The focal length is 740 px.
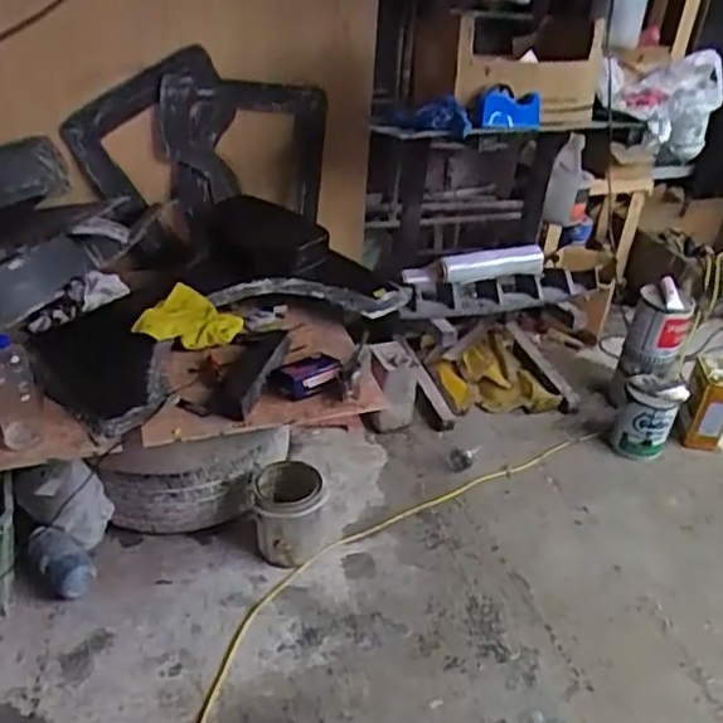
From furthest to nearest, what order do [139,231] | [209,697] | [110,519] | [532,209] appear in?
[532,209], [139,231], [110,519], [209,697]

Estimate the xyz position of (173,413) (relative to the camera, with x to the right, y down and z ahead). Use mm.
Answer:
(-416, 115, 1641)

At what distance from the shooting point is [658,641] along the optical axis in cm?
176.0

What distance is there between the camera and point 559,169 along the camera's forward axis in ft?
7.654

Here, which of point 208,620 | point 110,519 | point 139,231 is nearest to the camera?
point 208,620

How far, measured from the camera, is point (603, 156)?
7.480ft

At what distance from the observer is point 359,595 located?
1.807m

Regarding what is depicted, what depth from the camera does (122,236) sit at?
2121mm

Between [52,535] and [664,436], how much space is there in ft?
5.664

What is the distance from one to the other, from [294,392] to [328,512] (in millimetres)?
448

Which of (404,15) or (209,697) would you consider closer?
(209,697)

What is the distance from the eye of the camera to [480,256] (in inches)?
94.79

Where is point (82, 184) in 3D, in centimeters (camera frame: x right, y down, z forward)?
(-90.7, -57.5, 241.3)

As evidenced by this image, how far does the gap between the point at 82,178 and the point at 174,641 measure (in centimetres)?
153.2

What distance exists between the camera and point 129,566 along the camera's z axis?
1826mm

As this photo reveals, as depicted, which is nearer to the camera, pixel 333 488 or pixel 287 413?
pixel 287 413

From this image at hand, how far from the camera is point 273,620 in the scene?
172.4cm

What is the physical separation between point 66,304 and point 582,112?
4.683 feet

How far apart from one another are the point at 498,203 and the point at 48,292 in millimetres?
1602

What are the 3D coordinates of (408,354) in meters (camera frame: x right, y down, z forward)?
(0.141, -0.021, 2.223)

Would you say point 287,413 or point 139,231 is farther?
point 139,231

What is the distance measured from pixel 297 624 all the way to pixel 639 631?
815 mm

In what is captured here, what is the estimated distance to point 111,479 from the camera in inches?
72.89
